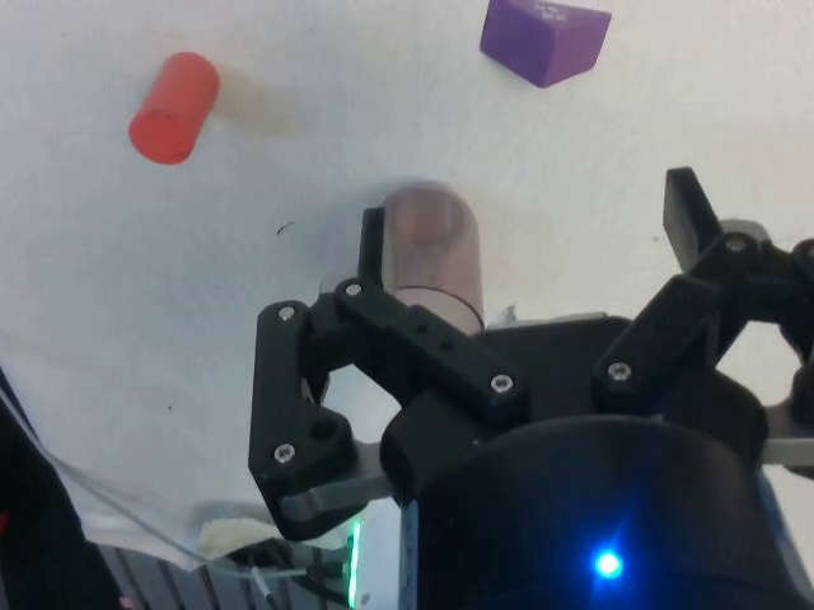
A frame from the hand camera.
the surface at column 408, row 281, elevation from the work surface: 93mm.
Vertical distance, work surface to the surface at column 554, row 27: 28mm.
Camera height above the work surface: 366mm.
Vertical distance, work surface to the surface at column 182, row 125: 59mm.
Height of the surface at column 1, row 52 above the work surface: 0mm.
